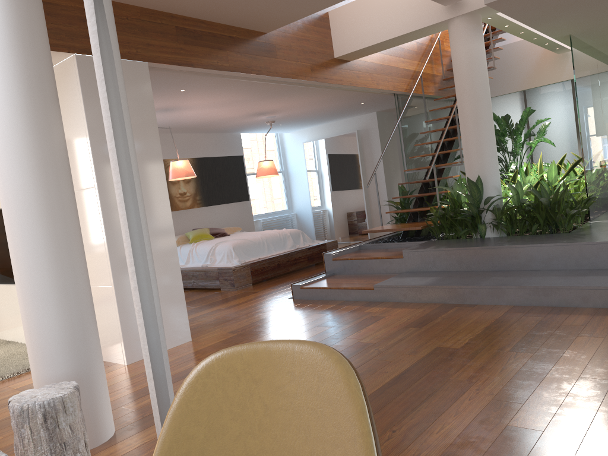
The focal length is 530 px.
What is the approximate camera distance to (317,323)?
169 inches

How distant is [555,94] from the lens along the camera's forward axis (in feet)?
28.5

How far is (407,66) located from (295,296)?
3972mm

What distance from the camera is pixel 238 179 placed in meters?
9.75

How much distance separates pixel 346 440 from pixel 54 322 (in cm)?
187

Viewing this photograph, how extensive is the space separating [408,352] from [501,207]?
104 inches

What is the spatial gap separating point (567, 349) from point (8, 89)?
3141mm

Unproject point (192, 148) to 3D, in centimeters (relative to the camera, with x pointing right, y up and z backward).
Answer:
(-191, 135, -899)

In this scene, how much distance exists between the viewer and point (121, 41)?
4.01m

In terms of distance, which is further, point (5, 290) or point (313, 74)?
point (313, 74)

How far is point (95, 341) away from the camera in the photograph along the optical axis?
8.54 ft

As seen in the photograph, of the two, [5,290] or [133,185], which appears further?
[5,290]

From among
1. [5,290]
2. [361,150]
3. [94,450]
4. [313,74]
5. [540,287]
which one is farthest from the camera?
[361,150]

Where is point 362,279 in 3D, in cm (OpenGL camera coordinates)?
(59, -52, -528)

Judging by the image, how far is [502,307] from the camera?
400 cm

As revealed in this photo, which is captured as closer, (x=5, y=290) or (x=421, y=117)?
(x=5, y=290)

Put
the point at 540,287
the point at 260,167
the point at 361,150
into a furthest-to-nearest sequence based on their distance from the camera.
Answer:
the point at 361,150 > the point at 260,167 > the point at 540,287

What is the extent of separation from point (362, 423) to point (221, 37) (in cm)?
440

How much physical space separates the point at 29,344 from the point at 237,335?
1.97 m

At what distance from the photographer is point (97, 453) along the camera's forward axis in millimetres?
2469

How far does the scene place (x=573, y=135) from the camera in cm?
862

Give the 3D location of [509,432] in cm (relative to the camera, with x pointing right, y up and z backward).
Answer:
(83, -82, -212)

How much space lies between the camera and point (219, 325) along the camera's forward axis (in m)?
4.73
